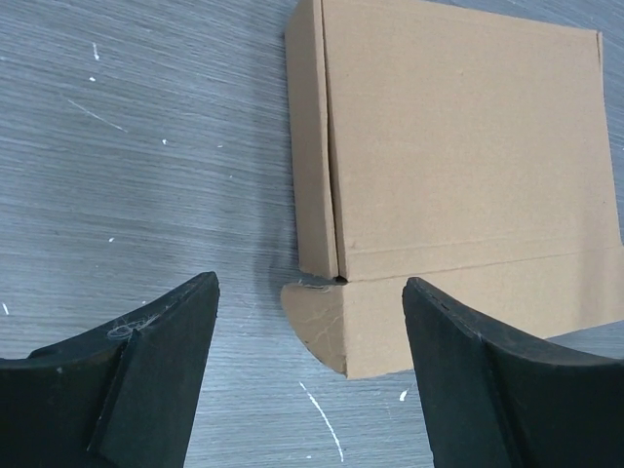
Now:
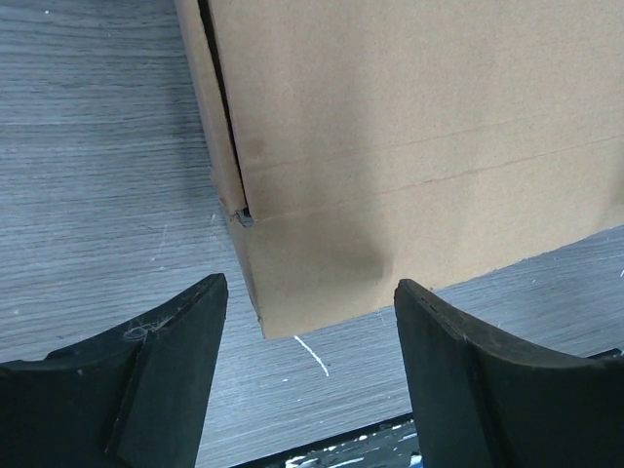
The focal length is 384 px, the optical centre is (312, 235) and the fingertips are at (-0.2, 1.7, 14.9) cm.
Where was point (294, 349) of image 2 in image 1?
[320, 426]
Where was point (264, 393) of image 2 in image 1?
[290, 467]
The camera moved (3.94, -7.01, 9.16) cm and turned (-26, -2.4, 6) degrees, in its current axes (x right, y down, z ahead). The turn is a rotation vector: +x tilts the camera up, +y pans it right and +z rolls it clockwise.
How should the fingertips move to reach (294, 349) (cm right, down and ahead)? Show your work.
In image 1: (320, 426)
Lens distortion: small
Without the rotation = (320, 426) rotated by (26, 2.4, -6) degrees = (344, 236)
Parallax in y = 236 - 349 = -113 px
Pixels from centre = 236 - 235 = 1 px
Depth = (focal length * move down - pixels from centre * move ahead) / parallax = (384 * (-7.01) - 1 * 9.16) / (-113) = (-2691.84 - 9.16) / (-113) = -2701 / (-113) = 23.9 cm
Right of the camera = (x - centre x) * depth / focal length = (294 - 312) * 23.9 / 384 = -1.1 cm
Down from the camera = (y - centre y) * depth / focal length = (349 - 235) * 23.9 / 384 = 7.1 cm
From the fingertips = (right, down, depth) - fingertips = (-1.1, 7.1, 23.9) - (-0.2, 1.7, 14.9) = (-0.9, 5.4, 9.0) cm
Between the fingers? no
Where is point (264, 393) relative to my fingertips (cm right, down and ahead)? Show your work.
In image 1: (290, 467)
Lens distortion: small
Without the rotation = (290, 467) rotated by (26, 2.4, -6) degrees = (321, 270)
Parallax in y = 270 - 393 = -123 px
Pixels from centre = 270 - 235 = 35 px
Depth = (focal length * move down - pixels from centre * move ahead) / parallax = (384 * (-7.01) - 35 * 9.16) / (-123) = (-2691.84 - 320.6) / (-123) = -3012.44 / (-123) = 24.5 cm
Right of the camera = (x - centre x) * depth / focal length = (264 - 312) * 24.5 / 384 = -3.1 cm
Down from the camera = (y - centre y) * depth / focal length = (393 - 235) * 24.5 / 384 = 10.1 cm
From the fingertips = (right, down, depth) - fingertips = (-3.1, 10.1, 24.5) - (-0.2, 1.7, 14.9) = (-2.9, 8.4, 9.6) cm
Between the fingers? no
